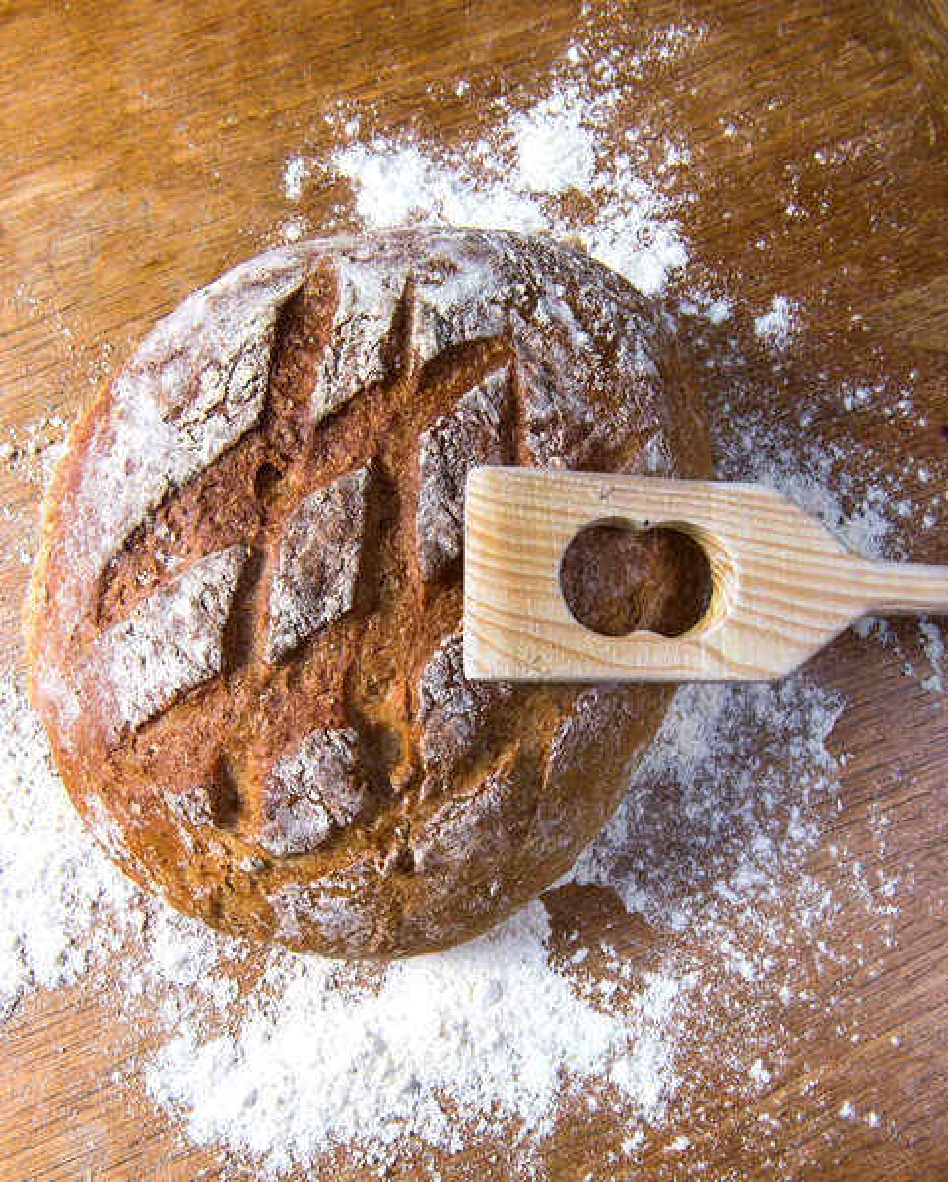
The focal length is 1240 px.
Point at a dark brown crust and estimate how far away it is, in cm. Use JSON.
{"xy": [393, 615], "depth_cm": 37.9}
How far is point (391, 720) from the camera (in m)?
0.378
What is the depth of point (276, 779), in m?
0.372
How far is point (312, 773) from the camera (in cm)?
37.1
